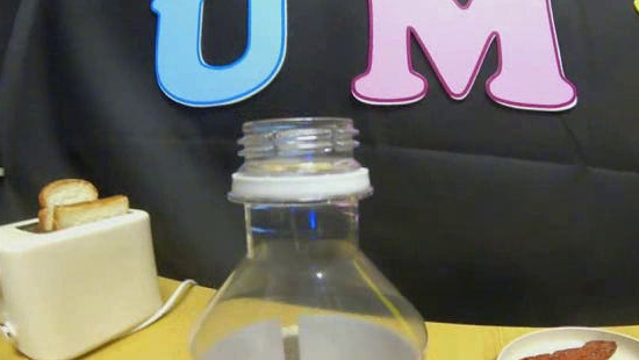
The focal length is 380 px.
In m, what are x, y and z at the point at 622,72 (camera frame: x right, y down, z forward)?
(0.459, -0.202, 0.422)

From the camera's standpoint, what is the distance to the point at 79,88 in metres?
0.73

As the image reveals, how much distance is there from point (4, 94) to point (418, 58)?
1.07 meters

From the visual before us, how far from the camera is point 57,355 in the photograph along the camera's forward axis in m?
0.29

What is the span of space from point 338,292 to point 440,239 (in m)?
0.47

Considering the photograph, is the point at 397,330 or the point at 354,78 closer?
the point at 397,330

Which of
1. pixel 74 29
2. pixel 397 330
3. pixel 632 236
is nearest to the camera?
pixel 397 330

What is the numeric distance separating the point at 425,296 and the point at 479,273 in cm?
8.9

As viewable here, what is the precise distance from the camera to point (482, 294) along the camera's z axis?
501 millimetres

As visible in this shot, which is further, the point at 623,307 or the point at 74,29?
the point at 74,29

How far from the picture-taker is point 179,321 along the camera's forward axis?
442 millimetres

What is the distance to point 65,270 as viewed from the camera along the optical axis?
311 mm

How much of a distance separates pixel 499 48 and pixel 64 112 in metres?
0.90

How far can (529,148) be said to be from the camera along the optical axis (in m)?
0.48

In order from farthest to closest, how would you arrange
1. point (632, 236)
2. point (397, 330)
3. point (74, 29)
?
point (74, 29) > point (632, 236) > point (397, 330)

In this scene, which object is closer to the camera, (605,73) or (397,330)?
(397,330)

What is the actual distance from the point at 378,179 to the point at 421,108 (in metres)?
0.13

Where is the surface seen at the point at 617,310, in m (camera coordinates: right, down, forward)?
(0.479, 0.226, 0.433)

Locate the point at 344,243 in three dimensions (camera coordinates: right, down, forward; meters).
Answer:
(0.006, 0.017, 0.088)

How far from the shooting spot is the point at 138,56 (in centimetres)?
66.7

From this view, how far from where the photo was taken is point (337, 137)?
86 millimetres

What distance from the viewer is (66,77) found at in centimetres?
74.5

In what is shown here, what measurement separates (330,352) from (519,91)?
1.721 ft
